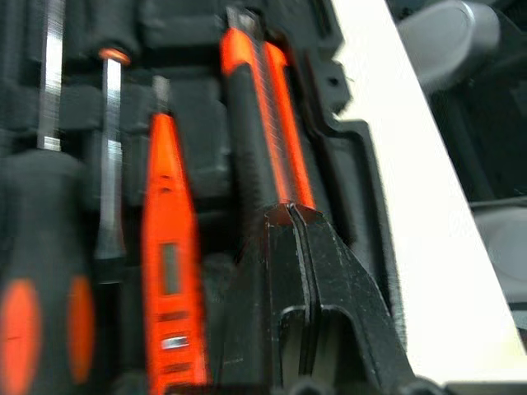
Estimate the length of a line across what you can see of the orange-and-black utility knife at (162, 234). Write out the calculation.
True span: about 1.8 cm
Edges: (143, 236), (197, 233)
Span in the image = sqrt((197 - 143)^2 + (236 - 233)^2) = 54 px
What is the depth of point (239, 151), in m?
0.12
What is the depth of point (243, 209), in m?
0.12
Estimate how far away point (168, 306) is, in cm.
10.2
